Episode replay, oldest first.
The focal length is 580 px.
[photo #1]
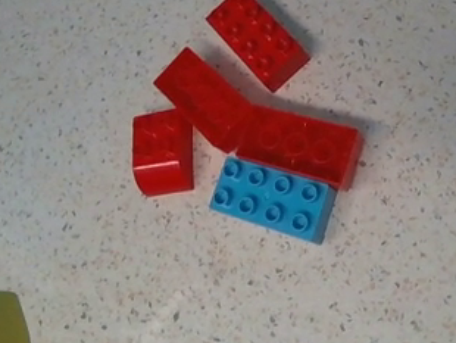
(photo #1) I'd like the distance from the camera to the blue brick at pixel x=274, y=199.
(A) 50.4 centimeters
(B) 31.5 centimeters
(B)
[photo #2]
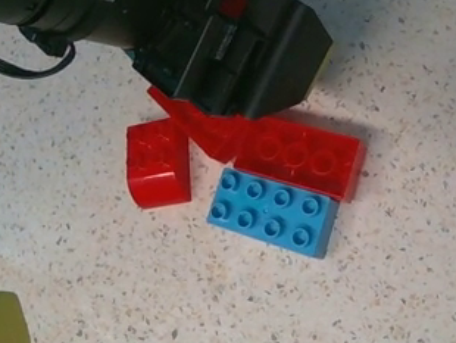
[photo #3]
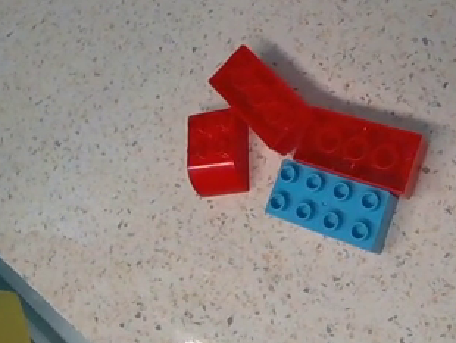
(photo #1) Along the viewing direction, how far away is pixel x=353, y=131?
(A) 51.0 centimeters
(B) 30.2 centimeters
(B)
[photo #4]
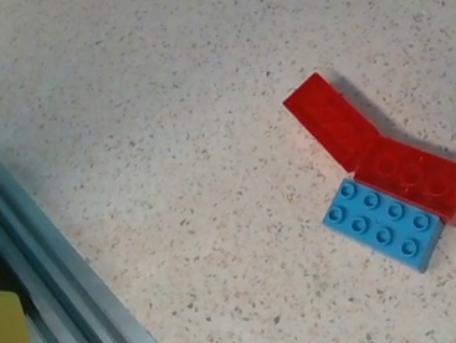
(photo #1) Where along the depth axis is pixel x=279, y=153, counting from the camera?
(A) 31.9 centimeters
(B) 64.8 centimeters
(A)
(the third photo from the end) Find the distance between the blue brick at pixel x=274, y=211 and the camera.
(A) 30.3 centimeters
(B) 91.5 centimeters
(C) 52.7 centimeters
(A)
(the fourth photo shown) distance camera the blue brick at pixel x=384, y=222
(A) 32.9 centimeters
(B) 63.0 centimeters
(A)
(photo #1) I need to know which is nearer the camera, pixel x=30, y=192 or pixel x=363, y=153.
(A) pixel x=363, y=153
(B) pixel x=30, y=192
(A)
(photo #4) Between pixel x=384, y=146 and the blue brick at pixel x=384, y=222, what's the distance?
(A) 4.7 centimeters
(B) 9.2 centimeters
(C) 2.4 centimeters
(A)
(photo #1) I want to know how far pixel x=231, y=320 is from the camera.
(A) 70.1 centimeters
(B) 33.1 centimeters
(B)
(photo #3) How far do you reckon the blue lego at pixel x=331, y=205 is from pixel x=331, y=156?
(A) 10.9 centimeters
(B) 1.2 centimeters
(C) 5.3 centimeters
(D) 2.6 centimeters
(D)
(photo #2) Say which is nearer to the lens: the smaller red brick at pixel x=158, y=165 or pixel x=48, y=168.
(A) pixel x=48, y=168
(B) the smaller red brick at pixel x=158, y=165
(B)
